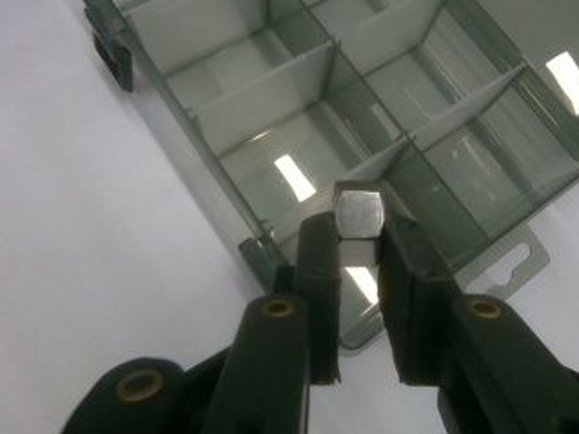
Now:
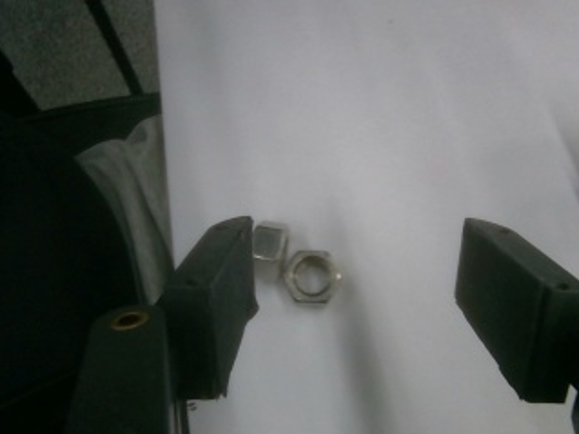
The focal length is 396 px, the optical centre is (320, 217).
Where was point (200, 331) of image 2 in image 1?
on the gripper
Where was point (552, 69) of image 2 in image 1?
out of view
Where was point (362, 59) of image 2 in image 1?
out of view
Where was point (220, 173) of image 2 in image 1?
out of view
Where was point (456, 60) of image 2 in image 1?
out of view
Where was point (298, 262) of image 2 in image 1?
out of view
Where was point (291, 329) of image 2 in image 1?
out of view
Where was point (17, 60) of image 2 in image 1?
out of view
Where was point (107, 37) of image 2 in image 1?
out of view
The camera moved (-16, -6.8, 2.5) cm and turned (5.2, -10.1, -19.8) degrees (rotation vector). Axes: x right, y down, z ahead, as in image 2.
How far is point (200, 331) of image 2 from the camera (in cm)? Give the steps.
Same point in image 1: it moves with the camera, so can't triangulate
Estimated depth ≈ 6.8 cm
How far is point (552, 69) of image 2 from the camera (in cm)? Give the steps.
Same point in image 1: out of view, so can't triangulate
Estimated depth ≈ 20.0 cm
